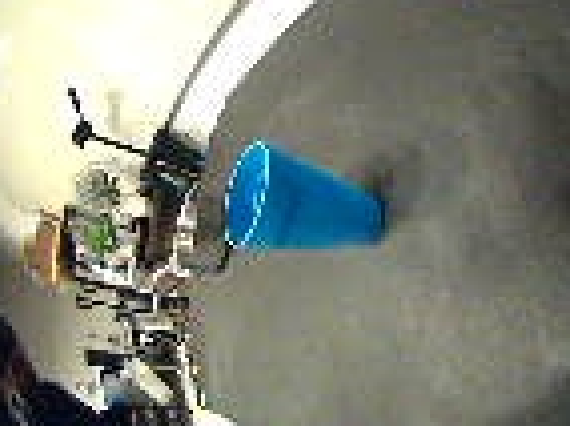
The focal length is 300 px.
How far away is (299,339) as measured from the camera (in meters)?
0.413

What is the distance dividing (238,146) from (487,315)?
28.03 inches

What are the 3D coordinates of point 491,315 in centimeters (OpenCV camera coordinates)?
(14.5, 8.7, 18.7)

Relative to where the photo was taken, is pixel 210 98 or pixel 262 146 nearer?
pixel 262 146

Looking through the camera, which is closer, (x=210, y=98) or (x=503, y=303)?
(x=503, y=303)

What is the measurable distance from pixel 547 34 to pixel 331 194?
0.255 m

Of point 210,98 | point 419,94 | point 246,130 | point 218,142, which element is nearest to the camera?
point 419,94

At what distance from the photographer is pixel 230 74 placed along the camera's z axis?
40.44 inches

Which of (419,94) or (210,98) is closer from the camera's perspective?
(419,94)

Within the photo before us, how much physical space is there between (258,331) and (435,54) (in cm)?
49.3

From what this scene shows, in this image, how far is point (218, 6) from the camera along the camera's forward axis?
2.537ft

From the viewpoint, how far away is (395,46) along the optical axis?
0.356m

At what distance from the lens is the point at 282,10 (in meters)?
0.760

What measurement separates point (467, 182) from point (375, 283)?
142mm

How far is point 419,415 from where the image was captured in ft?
0.757

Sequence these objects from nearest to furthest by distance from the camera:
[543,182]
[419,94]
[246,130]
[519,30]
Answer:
1. [543,182]
2. [519,30]
3. [419,94]
4. [246,130]

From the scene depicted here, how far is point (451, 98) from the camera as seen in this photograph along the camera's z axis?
25.4 centimetres

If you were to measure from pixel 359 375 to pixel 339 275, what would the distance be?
114mm

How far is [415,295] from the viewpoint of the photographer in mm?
255

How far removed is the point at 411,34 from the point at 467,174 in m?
0.237

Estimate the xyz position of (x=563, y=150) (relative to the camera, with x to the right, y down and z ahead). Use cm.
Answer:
(19.7, -4.2, 14.7)

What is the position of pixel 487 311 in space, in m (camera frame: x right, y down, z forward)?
(0.144, 0.084, 0.190)

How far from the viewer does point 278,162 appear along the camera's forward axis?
0.783ft
